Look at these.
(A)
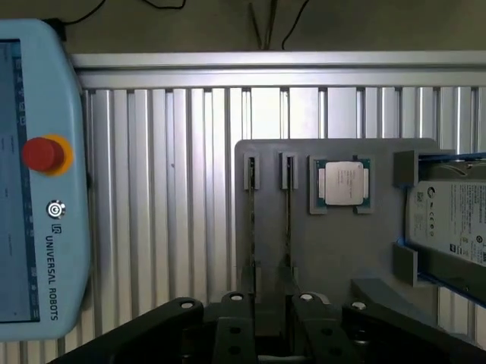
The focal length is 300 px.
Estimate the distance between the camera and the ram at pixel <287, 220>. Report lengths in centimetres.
30.3 cm
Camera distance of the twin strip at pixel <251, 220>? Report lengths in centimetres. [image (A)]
30.3 cm
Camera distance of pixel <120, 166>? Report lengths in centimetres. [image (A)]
31.2 cm
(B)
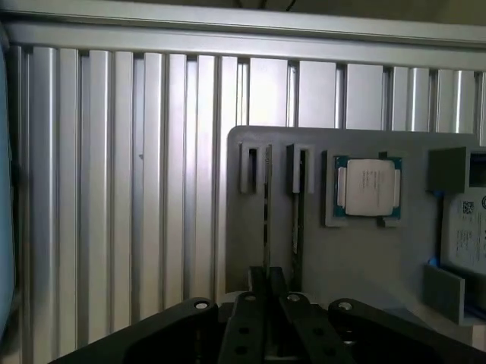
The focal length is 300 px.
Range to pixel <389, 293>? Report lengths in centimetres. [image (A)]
26.4 cm
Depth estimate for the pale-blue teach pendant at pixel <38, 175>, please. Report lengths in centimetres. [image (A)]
26.9 cm
